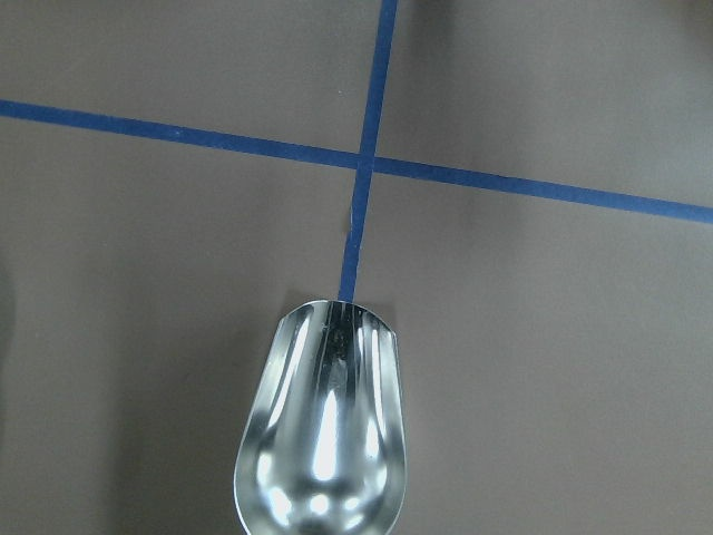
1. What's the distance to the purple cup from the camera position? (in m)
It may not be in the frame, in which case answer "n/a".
n/a
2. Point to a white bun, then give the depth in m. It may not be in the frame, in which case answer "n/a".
n/a
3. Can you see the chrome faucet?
no
4. Can you see a steel scoop?
yes
